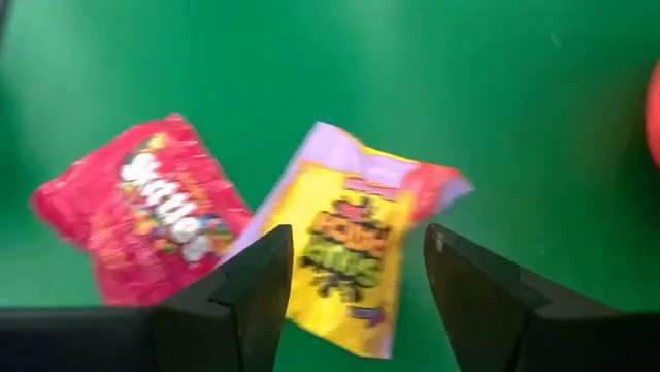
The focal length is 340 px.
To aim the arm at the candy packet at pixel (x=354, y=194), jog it 0.0 cm left and 0.3 cm up.
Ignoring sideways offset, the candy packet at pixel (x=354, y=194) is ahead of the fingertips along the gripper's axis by 3.4 cm.
